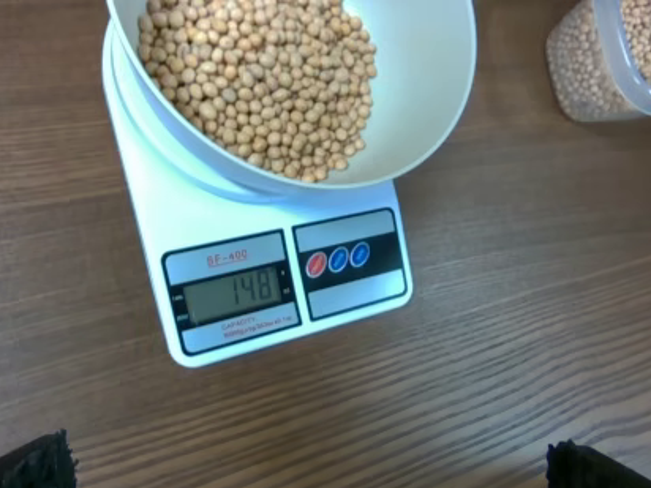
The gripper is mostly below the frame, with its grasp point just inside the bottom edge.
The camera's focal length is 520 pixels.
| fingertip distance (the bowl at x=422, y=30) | 25 centimeters |
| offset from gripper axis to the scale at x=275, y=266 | left: 3 centimeters, down: 4 centimeters |
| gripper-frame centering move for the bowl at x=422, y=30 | right: 5 centimeters, up: 7 centimeters |
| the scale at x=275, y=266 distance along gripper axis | 19 centimeters |
